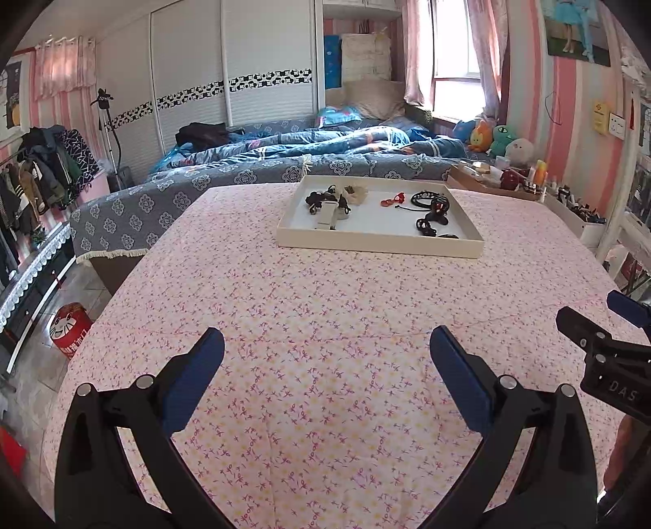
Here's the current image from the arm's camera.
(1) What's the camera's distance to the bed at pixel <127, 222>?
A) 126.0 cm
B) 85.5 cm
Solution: B
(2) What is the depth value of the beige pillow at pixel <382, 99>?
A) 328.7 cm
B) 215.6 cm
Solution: B
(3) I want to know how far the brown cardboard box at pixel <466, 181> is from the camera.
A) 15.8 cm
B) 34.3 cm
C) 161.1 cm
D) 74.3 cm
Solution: D
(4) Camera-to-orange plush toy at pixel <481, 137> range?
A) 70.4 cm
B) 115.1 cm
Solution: B
